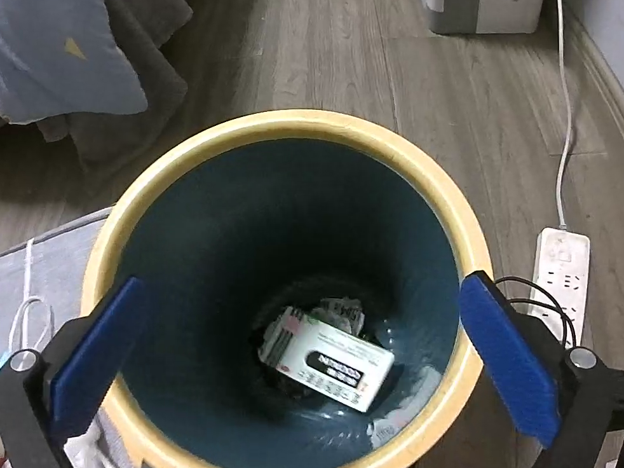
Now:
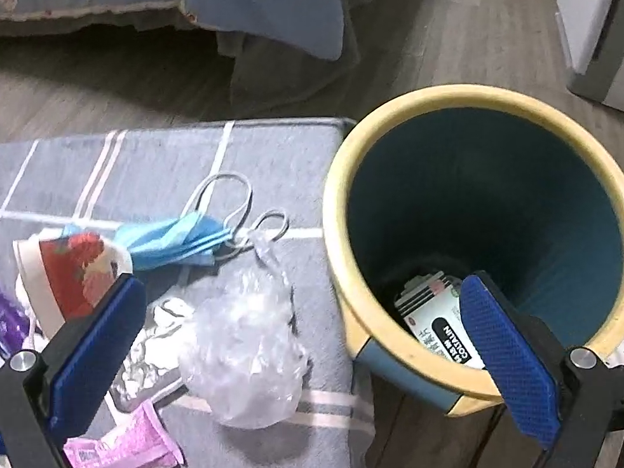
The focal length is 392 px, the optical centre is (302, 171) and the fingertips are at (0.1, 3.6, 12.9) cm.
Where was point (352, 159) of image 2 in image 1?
[106, 262]
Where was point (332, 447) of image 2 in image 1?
out of view
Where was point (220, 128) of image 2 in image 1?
[24, 249]
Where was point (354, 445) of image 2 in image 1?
out of view
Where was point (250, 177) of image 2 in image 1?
[48, 297]
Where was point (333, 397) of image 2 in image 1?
out of view
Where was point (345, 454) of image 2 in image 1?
out of view
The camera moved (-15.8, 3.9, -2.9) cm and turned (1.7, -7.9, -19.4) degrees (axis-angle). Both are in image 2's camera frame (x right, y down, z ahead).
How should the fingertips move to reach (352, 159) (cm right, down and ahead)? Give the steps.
In image 1: (106, 262)
Lens distortion: too large to triangulate
Depth by eye ≈ 28.5 cm
Right of the camera = (x − centre x) × depth / focal length = (352 − 302) × 28.5 / 392 = 3.6 cm
Down from the camera = (y − centre y) × depth / focal length = (159 − 171) × 28.5 / 392 = -0.9 cm
From the fingertips = (right, down, depth) − fingertips = (3.6, -0.9, 28.5) − (0.1, 3.6, 12.9) = (3.5, -4.5, 15.6) cm
Between the fingers? no
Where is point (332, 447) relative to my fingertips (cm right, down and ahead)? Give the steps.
In image 1: out of view, so can't triangulate
Depth by eye ≈ 19.0 cm
Right of the camera ≈ 1.8 cm
Down from the camera ≈ 16.4 cm
From the fingertips = (right, down, depth) − fingertips = (1.8, 16.4, 19.0) − (0.1, 3.6, 12.9) = (1.7, 12.8, 6.1) cm
Between the fingers? no
